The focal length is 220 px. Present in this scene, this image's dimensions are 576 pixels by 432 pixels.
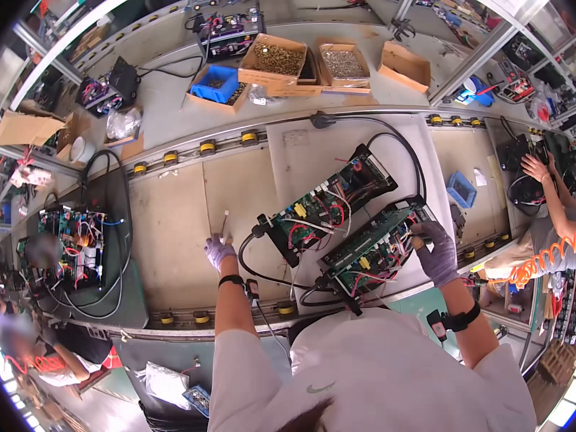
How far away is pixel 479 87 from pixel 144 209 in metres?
1.61

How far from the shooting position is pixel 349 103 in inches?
26.37

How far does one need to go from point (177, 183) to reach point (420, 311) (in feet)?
5.85

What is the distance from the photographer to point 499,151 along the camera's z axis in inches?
27.21

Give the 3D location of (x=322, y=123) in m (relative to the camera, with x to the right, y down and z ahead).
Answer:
(0.103, -0.277, 0.620)

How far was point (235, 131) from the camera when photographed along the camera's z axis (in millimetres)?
688

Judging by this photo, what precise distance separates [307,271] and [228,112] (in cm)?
57.3

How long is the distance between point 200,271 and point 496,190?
4.607 ft

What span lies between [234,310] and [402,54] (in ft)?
3.75

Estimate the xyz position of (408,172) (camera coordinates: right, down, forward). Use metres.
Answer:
(0.405, -0.147, 0.659)

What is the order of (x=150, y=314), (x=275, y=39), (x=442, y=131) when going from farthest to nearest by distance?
(x=442, y=131) → (x=150, y=314) → (x=275, y=39)

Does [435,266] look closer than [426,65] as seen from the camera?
Yes

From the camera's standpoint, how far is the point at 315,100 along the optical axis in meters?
0.67

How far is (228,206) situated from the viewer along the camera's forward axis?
0.72m

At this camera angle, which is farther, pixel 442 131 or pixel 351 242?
pixel 442 131

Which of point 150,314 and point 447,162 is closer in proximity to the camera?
point 150,314

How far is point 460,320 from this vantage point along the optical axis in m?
0.28

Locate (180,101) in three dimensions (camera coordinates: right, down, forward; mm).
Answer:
(-398, -418, 662)

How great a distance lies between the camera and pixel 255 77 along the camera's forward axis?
0.54 meters

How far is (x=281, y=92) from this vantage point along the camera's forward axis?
614 mm

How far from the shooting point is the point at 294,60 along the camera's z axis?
2.013 feet

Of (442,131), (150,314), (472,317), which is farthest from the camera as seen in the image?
(442,131)

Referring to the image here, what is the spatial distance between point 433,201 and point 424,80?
53.2cm
